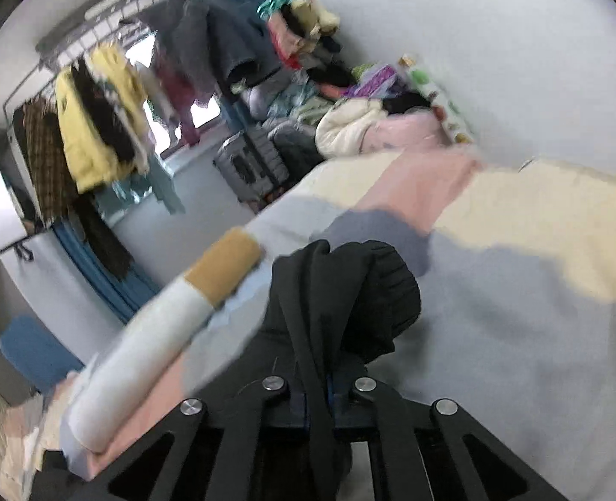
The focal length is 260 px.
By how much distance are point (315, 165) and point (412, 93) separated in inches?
28.29

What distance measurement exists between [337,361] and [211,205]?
2.105 metres

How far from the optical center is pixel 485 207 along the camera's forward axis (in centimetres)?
25.0

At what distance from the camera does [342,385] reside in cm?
8.0

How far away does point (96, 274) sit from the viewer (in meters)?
1.558

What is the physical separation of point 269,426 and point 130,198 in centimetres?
183.9

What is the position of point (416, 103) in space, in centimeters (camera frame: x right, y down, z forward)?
(56.1, -78.2, 115.7)

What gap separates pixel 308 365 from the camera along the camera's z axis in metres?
0.088

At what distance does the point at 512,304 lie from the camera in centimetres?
15.8

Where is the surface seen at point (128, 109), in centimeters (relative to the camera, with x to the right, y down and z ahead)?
(-74.9, -59.5, 79.4)

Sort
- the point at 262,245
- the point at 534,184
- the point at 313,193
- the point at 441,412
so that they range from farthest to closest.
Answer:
the point at 313,193
the point at 262,245
the point at 534,184
the point at 441,412

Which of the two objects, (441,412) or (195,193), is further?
(195,193)

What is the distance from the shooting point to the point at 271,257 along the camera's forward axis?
454 millimetres

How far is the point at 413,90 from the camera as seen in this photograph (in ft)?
3.814

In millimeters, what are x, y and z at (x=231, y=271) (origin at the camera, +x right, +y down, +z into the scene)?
(-122, 34, 412)

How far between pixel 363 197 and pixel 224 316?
0.951ft

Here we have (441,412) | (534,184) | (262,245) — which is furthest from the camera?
(262,245)

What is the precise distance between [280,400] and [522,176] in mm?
362

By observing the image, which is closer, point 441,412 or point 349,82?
point 441,412

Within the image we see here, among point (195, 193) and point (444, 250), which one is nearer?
point (444, 250)

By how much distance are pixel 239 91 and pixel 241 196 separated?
847 millimetres

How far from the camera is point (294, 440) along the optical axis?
2.50 inches

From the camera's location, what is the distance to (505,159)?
1013 mm
